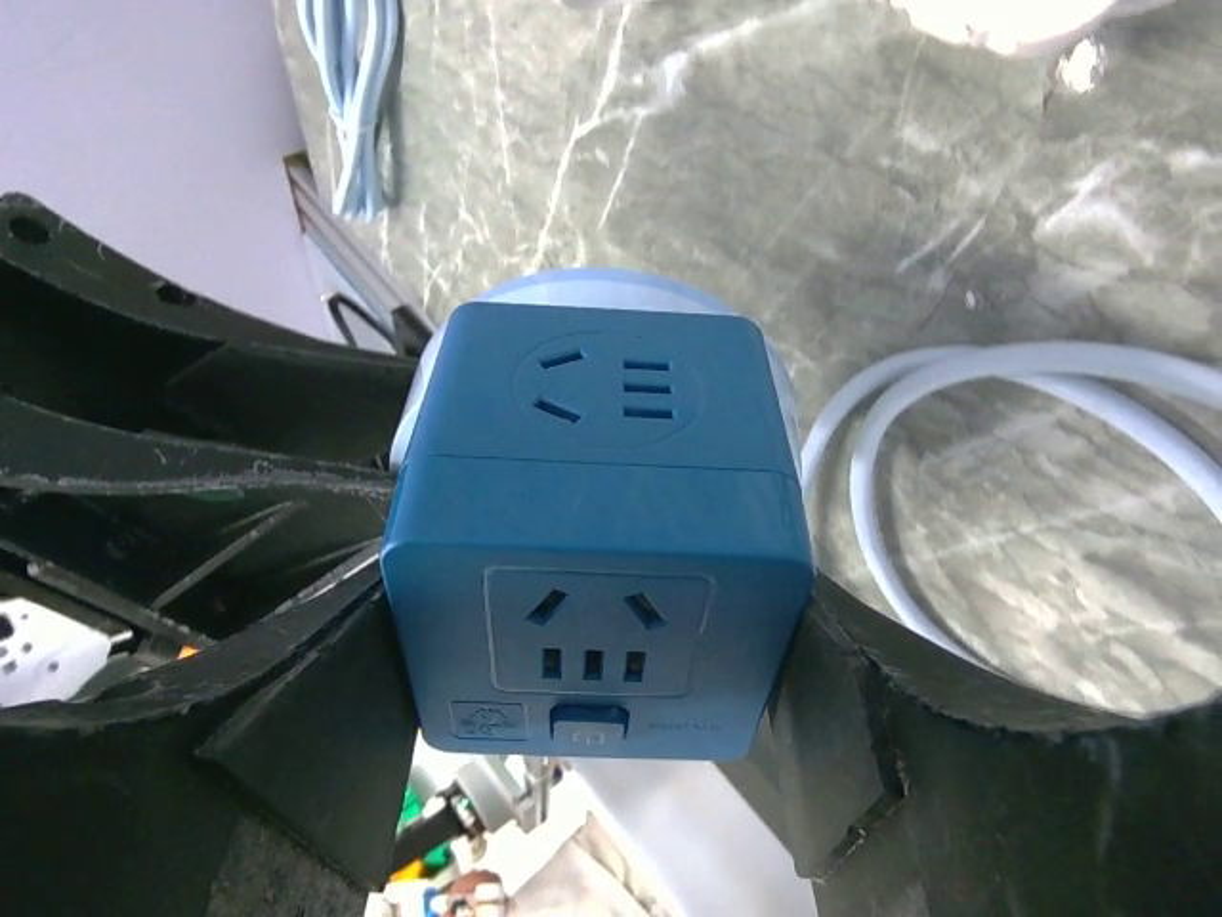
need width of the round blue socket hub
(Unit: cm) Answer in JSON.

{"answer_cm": 5.7}

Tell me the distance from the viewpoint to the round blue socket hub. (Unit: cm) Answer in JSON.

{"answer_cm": 10.0}

